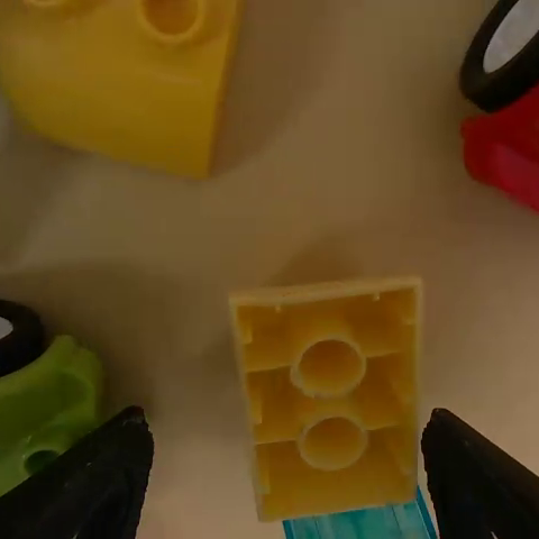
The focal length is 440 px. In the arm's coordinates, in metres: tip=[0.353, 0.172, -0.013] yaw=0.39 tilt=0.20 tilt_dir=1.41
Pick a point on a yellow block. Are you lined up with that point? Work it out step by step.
Yellow block: pixel (120, 79)
Where the gripper would land: (285, 432)
Offset right in the image ≈ -0.024 m
Offset up in the image ≈ 0.069 m
Image right, in the arm's axes = (cos(yaw), sin(yaw)) = (cos(0.39), sin(0.39)) = (0.925, 0.380)
Image up, in the arm's axes = (-sin(yaw), cos(yaw)) = (-0.380, 0.925)
Move = offset right * image right + offset up * image up = -0.024 * (0.925, 0.380) + 0.069 * (-0.380, 0.925) = (-0.048, 0.055) m
Target = tip + move = (0.353, 0.172) + (-0.048, 0.055) = (0.305, 0.227) m
Distance to move = sqrt((-0.048)^2 + 0.055^2) = 0.073 m
Lined up (within 0.02 m)? 0.073 >= 0.02, so no
